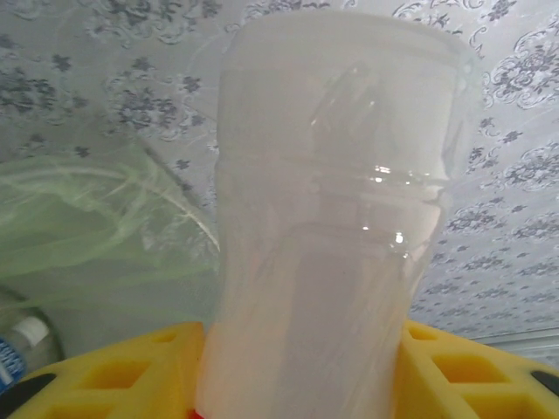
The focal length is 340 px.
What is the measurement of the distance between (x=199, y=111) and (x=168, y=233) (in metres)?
0.103

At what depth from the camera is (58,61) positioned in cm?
23.2

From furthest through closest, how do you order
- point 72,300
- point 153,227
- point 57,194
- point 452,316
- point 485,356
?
point 452,316, point 72,300, point 153,227, point 57,194, point 485,356

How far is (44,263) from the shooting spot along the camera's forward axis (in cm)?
30.1

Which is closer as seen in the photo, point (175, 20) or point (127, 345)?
point (127, 345)

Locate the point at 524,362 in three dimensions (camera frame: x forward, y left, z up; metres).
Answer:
(0.066, -0.047, -0.030)

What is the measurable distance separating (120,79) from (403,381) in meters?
0.257

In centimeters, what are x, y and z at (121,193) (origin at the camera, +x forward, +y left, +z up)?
(24.0, 11.4, 1.2)

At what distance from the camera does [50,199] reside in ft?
0.673

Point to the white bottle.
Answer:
(336, 219)

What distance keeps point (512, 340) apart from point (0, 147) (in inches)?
35.04

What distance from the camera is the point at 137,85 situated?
0.246 m

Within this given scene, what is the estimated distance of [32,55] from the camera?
0.228 metres

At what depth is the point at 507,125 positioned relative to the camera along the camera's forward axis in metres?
0.274

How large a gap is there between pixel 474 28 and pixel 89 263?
36.0cm

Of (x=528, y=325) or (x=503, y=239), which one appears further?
(x=528, y=325)

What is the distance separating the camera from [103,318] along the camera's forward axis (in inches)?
15.21

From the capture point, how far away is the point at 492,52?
8.89 inches
